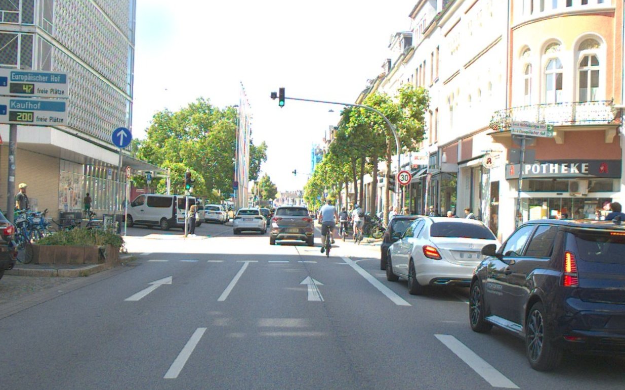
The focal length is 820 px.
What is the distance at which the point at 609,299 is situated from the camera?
783 centimetres

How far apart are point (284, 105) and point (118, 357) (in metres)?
29.9

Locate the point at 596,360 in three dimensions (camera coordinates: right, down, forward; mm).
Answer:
(2703, 1505, 7794)

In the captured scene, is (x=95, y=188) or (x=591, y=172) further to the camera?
(x=95, y=188)

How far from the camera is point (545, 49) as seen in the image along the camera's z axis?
36290 mm

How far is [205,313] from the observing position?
38.1 ft

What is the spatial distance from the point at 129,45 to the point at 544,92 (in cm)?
3941

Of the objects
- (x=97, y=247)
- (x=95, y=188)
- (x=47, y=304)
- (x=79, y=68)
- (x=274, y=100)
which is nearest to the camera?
(x=47, y=304)

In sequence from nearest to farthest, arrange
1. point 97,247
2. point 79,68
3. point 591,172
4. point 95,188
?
point 97,247 < point 591,172 < point 79,68 < point 95,188

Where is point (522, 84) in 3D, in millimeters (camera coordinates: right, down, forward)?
(9642, -4849, 37787)

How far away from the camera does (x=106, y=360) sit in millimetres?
8076

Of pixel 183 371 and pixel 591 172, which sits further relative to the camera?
pixel 591 172

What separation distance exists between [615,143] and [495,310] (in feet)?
86.3

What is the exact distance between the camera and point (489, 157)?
127 ft

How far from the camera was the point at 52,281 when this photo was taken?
16.2m

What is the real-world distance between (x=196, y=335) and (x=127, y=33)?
57400 mm

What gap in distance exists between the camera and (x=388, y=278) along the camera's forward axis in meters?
18.8

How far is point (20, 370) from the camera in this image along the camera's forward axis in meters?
7.62

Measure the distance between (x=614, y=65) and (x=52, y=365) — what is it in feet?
103

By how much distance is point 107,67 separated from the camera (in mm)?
57332

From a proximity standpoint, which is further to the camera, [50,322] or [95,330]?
[50,322]

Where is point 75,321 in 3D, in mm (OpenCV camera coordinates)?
(-3144, 1597, 10770)

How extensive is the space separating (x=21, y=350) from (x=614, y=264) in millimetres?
6082
